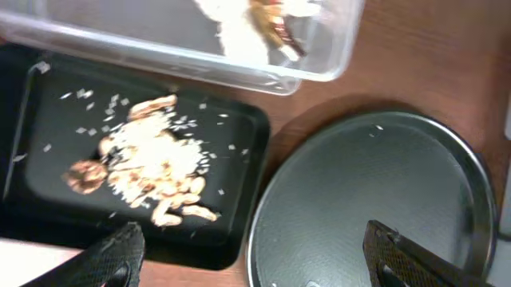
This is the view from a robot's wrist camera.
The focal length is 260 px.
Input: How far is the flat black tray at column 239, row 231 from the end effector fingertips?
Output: 222 millimeters.
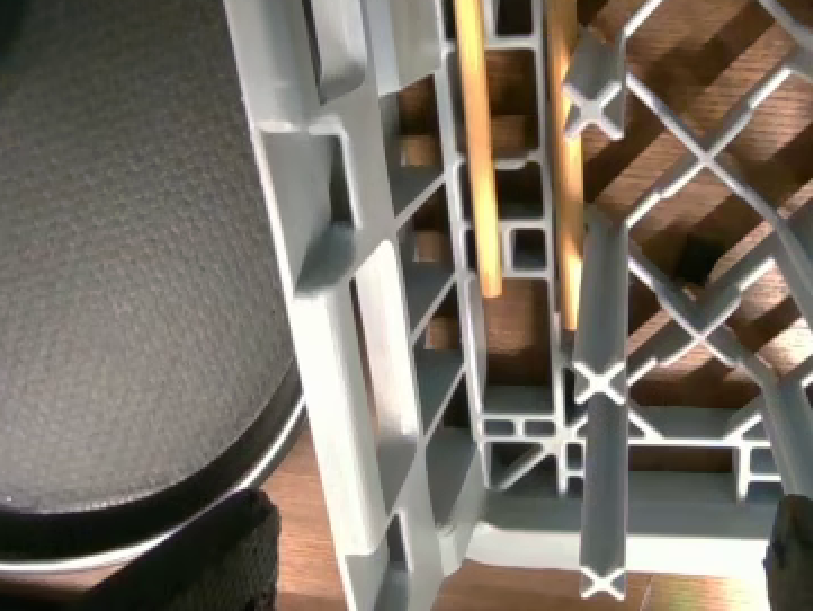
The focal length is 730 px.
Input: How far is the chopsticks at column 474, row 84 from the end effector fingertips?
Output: 134 millimeters.
